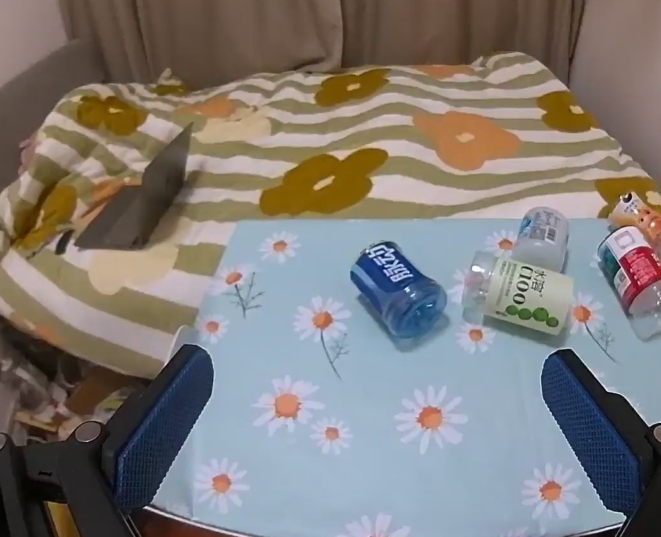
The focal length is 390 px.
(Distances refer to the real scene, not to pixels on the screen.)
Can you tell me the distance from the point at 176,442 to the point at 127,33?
5.962ft

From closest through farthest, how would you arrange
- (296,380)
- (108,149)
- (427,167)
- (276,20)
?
(296,380) < (427,167) < (108,149) < (276,20)

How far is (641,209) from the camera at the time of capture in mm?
383

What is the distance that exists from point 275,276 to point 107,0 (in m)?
1.625

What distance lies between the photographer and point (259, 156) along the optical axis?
102.3 cm

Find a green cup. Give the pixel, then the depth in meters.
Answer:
[519,295], 0.337 meters

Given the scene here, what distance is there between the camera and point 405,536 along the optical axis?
25.7 centimetres

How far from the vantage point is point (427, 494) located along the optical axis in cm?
27.9

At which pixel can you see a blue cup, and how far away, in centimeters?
(398,289), 35.7 centimeters

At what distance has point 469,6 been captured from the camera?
1259mm

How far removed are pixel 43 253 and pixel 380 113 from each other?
3.354 feet

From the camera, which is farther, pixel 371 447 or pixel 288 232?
pixel 288 232

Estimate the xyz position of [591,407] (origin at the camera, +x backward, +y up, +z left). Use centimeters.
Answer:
(-7.5, -3.6, -6.2)

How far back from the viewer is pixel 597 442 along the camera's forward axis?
7.1 centimetres

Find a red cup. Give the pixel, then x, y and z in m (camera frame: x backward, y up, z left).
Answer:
(637, 276), at (-0.326, -0.016, -0.327)

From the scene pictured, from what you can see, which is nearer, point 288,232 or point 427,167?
point 288,232

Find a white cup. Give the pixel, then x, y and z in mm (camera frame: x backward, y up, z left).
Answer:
(541, 237), at (-374, 31, -224)

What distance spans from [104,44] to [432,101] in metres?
1.462

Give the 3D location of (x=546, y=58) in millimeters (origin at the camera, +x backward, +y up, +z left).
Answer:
(-1277, 874, -884)

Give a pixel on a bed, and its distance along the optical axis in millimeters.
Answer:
[319, 148], 1005 millimeters

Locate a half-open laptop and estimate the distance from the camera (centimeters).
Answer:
[141,205], 76.2 centimeters

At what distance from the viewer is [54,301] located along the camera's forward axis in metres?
0.790

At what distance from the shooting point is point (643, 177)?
0.635 meters
